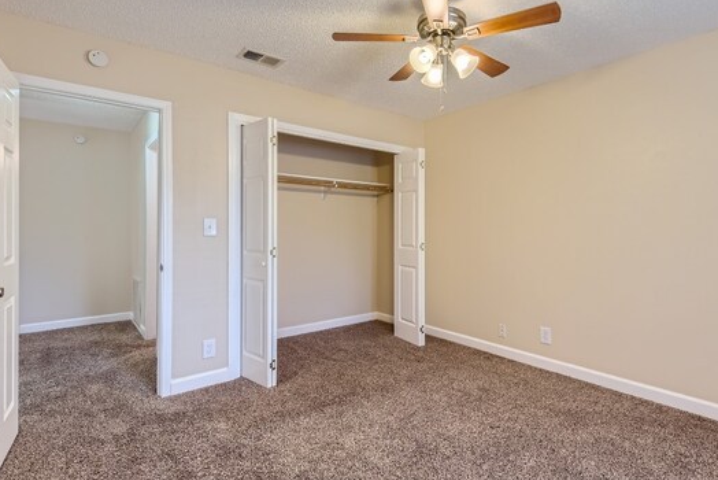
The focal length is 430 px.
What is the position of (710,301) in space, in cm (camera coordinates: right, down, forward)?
(221, 38, 258)

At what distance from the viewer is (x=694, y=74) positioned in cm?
260

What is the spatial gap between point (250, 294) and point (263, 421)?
3.34 feet

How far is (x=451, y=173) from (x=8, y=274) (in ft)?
11.6

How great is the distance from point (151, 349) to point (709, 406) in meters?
4.51

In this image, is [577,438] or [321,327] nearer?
[577,438]

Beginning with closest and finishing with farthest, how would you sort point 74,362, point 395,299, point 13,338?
1. point 13,338
2. point 74,362
3. point 395,299

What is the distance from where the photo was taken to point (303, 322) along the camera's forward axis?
15.7 feet

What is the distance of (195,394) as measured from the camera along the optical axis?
121 inches

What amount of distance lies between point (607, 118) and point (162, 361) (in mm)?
3653

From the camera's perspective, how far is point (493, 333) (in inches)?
155

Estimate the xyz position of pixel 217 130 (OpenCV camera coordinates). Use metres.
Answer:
(-1.07, -0.83, 3.28)

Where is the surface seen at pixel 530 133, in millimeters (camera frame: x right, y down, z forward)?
(1477, -911, 3559)

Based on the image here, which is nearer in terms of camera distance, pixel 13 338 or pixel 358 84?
pixel 13 338

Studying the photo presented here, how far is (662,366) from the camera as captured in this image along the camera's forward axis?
2.80m

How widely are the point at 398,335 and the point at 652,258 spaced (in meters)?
2.50

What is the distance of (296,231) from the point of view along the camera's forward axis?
4735 mm

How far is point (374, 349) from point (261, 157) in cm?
211

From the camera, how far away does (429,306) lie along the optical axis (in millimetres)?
4647

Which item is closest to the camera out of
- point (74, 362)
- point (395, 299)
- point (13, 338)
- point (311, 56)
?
point (13, 338)

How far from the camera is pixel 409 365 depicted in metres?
3.63

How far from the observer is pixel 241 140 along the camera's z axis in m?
3.38

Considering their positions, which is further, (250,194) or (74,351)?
(74,351)
